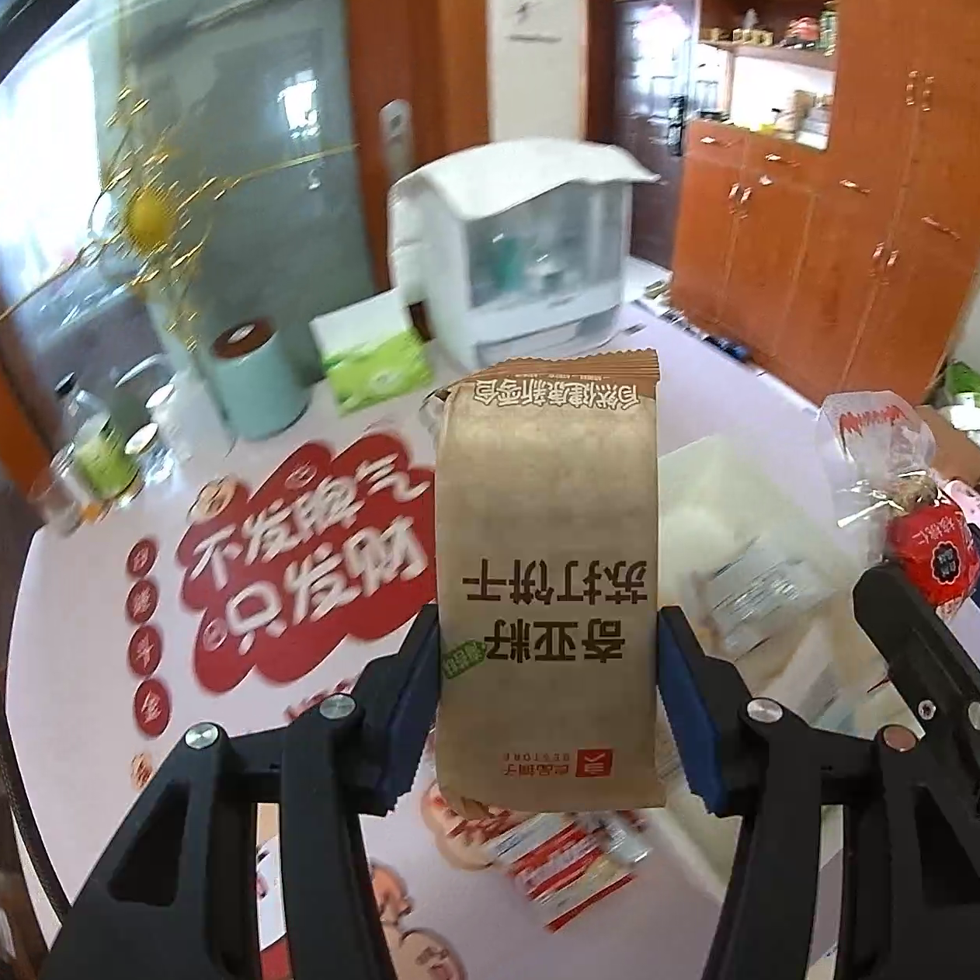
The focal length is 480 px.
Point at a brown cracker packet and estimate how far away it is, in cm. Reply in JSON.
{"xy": [545, 463], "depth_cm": 11.6}
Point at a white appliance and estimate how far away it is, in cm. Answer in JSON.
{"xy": [510, 238], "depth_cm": 50.0}
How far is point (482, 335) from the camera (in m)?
0.550
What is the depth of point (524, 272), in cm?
54.1
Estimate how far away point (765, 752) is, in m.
0.065
